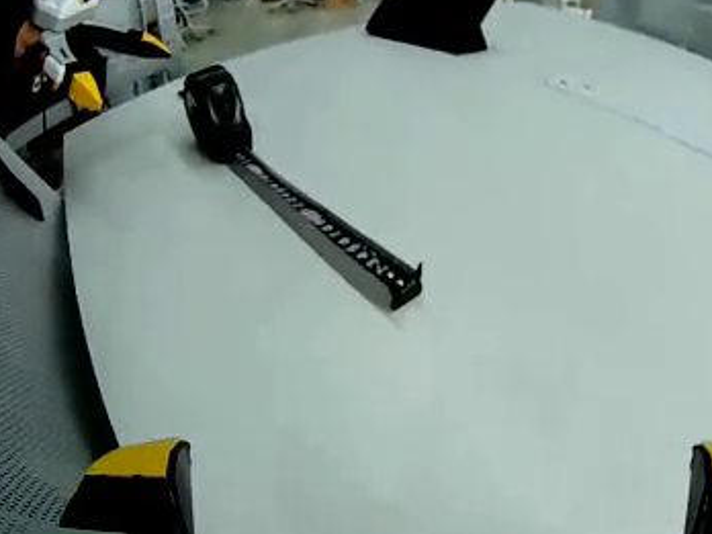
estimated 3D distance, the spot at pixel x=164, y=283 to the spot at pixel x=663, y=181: 42 centimeters
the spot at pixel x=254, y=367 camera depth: 23 centimeters
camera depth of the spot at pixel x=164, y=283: 29 centimeters
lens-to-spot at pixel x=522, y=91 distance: 46 centimeters
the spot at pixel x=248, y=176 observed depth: 37 centimeters
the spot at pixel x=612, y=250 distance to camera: 26 centimeters
